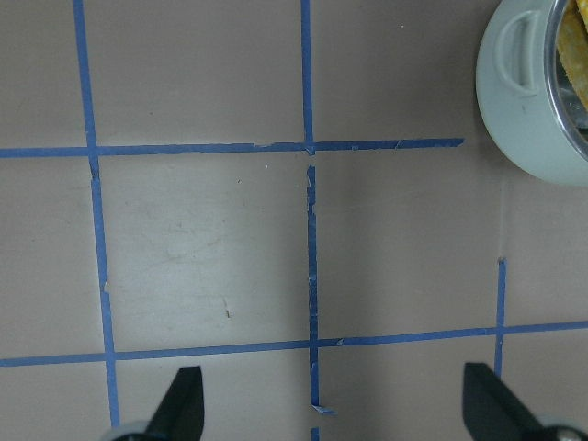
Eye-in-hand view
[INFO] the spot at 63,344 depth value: 50.7 centimetres.
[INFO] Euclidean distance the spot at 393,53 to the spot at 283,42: 12.6 centimetres.
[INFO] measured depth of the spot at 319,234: 50.8 centimetres.
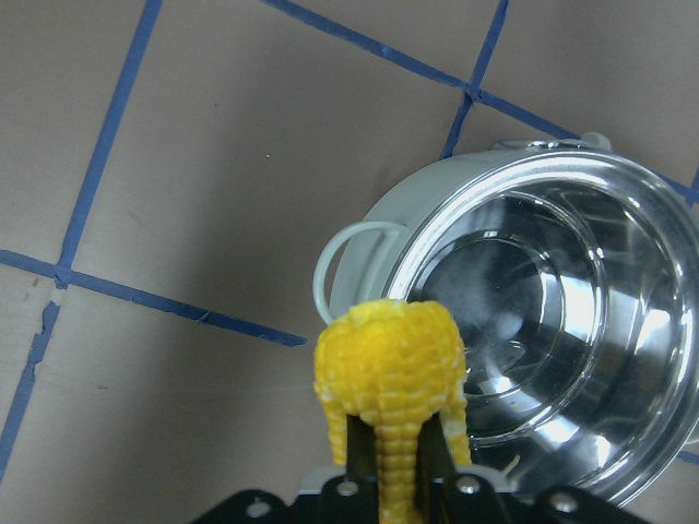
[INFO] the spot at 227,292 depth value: 39.7 centimetres.
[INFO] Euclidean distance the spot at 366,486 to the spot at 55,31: 37.8 centimetres.
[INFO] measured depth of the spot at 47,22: 34.8 centimetres.
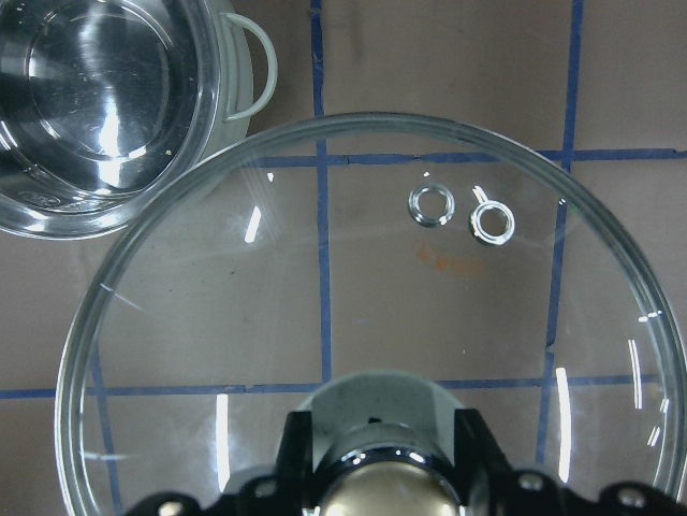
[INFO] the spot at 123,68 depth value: 42.3 centimetres.
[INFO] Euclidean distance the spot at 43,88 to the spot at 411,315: 39.7 centimetres.
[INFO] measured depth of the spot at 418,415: 15.6 centimetres.
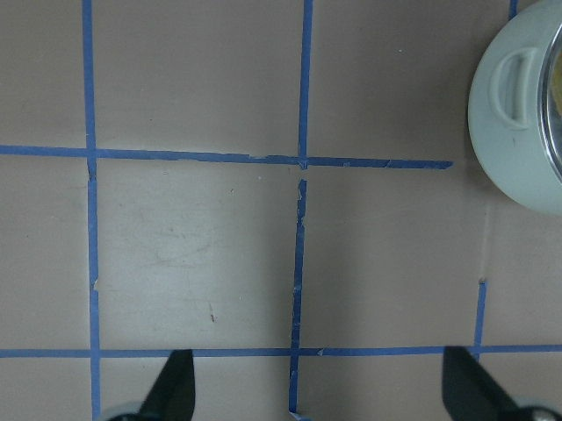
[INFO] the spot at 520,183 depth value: 42.1 centimetres.
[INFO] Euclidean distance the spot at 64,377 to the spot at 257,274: 26.7 centimetres.
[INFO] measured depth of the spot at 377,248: 50.8 centimetres.
